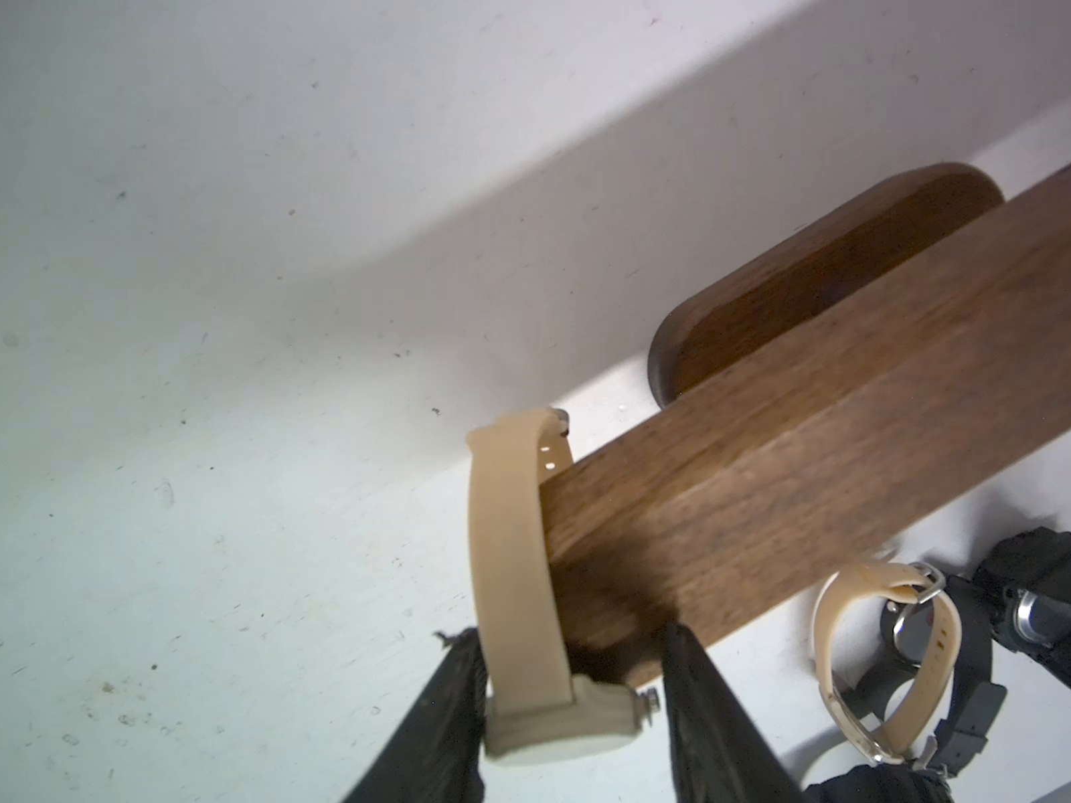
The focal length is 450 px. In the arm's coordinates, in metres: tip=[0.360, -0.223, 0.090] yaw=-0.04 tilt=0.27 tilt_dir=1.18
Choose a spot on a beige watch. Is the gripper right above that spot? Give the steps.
Beige watch: at (905, 583)
Where the gripper would land: (579, 650)
Gap right in the picture ≈ 0.138 m
Gap up in the picture ≈ -0.038 m (measured in the arm's xy plane; from this camera angle, the point appears above the landing spot)
Picture right, in the arm's axes = (cos(yaw), sin(yaw)) = (cos(-0.04), sin(-0.04)) = (0.999, -0.040)
Picture up, in the arm's axes = (-sin(yaw), cos(yaw)) = (0.040, 0.999)
Move = gap right × picture right + gap up × picture up = 0.138 × (0.999, -0.040) + (-0.038) × (0.040, 0.999) = (0.136, -0.043) m
Target = tip + move = (0.360, -0.223) + (0.136, -0.043) = (0.496, -0.266) m
Distance to move = √(0.136² + (-0.043)²) = 0.143 m
Lined up (within 0.02 m)? 0.143 ≥ 0.02, so no
